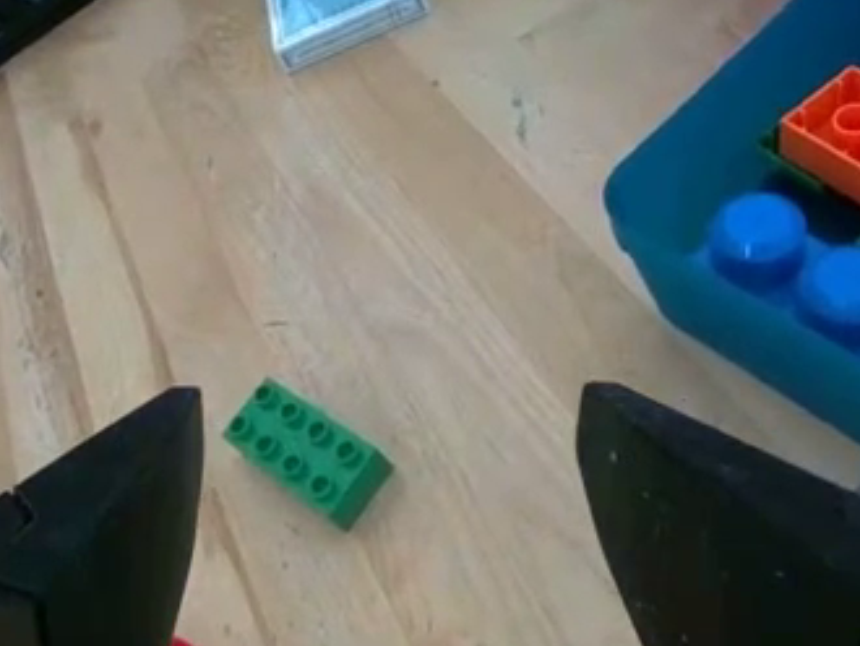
### Measured horizontally, which side edge of the photo is a longer distance from the teal bin located at (694, 165): right or left?
A. left
B. right
A.

### Which vertical edge of the picture, right or left, is nearest to the teal bin located at (694, 165)?
A. left
B. right
B.

